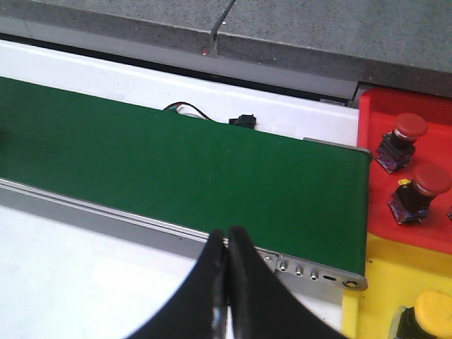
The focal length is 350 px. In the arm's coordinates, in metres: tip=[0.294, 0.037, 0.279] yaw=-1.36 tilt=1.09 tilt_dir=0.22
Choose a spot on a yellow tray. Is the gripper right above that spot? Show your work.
Yellow tray: at (381, 276)
Going straight down, the gripper lands: below the picture
Error right in the picture ≈ 0.158 m
Error up in the picture ≈ 0.104 m
Picture right, in the arm's axes = (cos(yaw), sin(yaw)) = (cos(-1.36), sin(-1.36)) = (0.209, -0.978)
Picture up, in the arm's axes = (-sin(yaw), cos(yaw)) = (0.978, 0.209)
Move = error right × picture right + error up × picture up = 0.158 × (0.209, -0.978) + 0.104 × (0.978, 0.209) = (0.135, -0.133) m
Target = tip + move = (0.294, 0.037) + (0.135, -0.133) = (0.429, -0.096) m
Distance to move = √(0.135² + (-0.133)²) = 0.190 m
Lined up (within 0.02 m)? 0.190 ≥ 0.02, so no
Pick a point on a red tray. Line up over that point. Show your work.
Red tray: at (374, 141)
Going straight down, the gripper lands: below the picture
Error right in the picture ≈ 0.206 m
Error up in the picture ≈ 0.300 m
Picture right, in the arm's axes = (cos(yaw), sin(yaw)) = (cos(-1.36), sin(-1.36)) = (0.209, -0.978)
Picture up, in the arm's axes = (-sin(yaw), cos(yaw)) = (0.978, 0.209)
Move = error right × picture right + error up × picture up = 0.206 × (0.209, -0.978) + 0.300 × (0.978, 0.209) = (0.336, -0.139) m
Target = tip + move = (0.294, 0.037) + (0.336, -0.139) = (0.630, -0.102) m
Distance to move = √(0.336² + (-0.139)²) = 0.364 m
Lined up before moving (within 0.02 m)? 0.364 ≥ 0.02, so no
